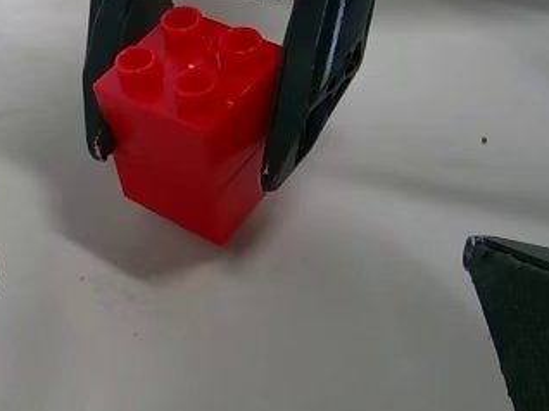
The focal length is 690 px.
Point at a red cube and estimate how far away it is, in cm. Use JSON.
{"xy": [187, 118], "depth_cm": 13.6}
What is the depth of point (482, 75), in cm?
21.9
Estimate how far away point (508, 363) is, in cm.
8.9
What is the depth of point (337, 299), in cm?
15.0
